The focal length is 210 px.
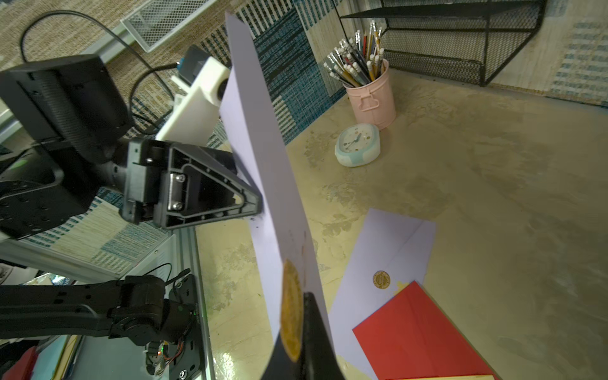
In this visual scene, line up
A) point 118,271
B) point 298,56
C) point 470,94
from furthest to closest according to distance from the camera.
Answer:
point 118,271, point 298,56, point 470,94

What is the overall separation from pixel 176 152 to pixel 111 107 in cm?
7.7

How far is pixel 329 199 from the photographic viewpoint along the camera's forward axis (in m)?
0.459

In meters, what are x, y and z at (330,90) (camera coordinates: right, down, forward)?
(0.098, -0.299, 0.700)

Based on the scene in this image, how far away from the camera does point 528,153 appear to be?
1.085ft

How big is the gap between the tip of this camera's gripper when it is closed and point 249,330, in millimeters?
350

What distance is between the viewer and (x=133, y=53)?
17.69 inches

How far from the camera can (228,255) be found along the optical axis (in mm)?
504

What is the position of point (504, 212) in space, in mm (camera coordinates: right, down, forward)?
(290, 32, 302)

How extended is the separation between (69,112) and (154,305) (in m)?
0.324

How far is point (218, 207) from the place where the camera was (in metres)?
0.180

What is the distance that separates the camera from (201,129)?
7.58 inches

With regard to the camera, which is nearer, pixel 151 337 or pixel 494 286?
pixel 494 286

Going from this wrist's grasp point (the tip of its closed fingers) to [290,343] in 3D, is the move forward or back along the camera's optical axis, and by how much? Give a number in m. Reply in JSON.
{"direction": "back", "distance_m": 0.028}

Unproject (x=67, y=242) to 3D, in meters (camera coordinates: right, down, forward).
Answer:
(-0.616, 0.133, 0.564)

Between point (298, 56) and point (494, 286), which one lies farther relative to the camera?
point (298, 56)

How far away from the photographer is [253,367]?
340 millimetres

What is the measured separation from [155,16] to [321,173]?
0.444m

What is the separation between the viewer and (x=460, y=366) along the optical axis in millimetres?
240

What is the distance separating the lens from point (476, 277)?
0.277 m

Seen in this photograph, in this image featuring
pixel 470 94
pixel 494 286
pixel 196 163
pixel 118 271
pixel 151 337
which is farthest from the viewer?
pixel 118 271

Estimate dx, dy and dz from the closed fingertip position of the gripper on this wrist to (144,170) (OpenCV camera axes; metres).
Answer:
(-0.115, -0.063, 0.062)

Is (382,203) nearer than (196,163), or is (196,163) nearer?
(196,163)

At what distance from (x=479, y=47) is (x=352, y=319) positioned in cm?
52.8

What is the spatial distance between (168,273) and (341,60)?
64.4 cm

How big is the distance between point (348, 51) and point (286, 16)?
0.778ft

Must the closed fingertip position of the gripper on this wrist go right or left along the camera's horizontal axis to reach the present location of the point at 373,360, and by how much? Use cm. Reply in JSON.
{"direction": "right", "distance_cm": 9.4}
